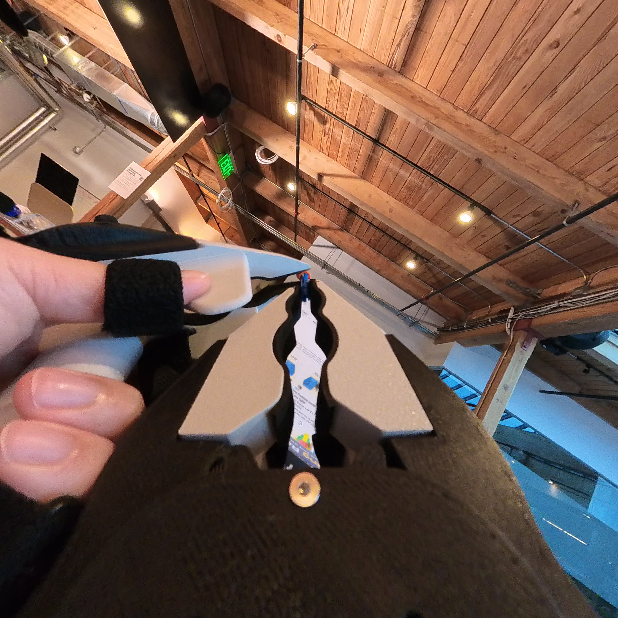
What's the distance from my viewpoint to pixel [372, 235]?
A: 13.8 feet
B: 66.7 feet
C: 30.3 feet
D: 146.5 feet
A
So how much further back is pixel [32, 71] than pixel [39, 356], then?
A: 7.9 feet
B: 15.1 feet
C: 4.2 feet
B
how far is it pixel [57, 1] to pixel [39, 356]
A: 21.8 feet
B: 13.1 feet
A
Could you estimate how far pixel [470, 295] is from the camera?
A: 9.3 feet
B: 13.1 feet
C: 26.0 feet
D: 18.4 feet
B
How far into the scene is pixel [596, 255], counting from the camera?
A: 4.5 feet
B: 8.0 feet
B
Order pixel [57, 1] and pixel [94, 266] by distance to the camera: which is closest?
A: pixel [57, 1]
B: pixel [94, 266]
B
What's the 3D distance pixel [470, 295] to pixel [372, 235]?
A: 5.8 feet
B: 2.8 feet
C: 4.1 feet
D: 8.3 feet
A
